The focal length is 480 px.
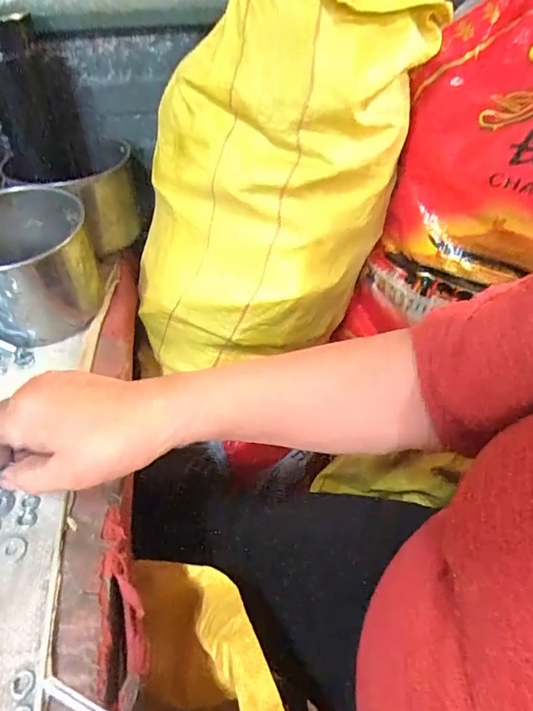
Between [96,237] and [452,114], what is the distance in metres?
0.37

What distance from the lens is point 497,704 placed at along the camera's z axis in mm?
187

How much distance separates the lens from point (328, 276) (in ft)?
1.62

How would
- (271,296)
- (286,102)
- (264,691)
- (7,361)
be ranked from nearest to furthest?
(264,691) < (286,102) < (7,361) < (271,296)

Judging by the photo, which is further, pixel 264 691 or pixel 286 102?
pixel 286 102

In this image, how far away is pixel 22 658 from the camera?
262mm

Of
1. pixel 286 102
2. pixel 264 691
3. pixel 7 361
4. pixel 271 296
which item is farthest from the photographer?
pixel 271 296

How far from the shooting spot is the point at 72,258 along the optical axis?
16.50 inches

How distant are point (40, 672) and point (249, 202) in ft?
1.24

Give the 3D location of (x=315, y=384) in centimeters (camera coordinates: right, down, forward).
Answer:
(3.4, 2.1, 33.9)

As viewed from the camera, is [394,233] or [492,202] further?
[394,233]

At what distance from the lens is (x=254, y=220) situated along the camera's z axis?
0.44 meters

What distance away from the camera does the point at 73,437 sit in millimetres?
279

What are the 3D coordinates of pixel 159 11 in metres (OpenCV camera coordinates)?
(-0.104, -0.328, 0.475)

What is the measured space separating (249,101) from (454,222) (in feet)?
0.71

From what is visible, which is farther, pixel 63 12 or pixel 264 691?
pixel 63 12

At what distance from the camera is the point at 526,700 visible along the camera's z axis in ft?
0.57

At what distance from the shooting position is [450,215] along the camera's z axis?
466 mm

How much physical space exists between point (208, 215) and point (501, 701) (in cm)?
40.2

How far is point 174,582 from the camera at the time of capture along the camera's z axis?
1.341 feet

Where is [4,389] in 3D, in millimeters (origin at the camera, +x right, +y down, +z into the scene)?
(-236, 31, 416)

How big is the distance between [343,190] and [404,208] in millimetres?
88

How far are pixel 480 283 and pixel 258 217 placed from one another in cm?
21.6
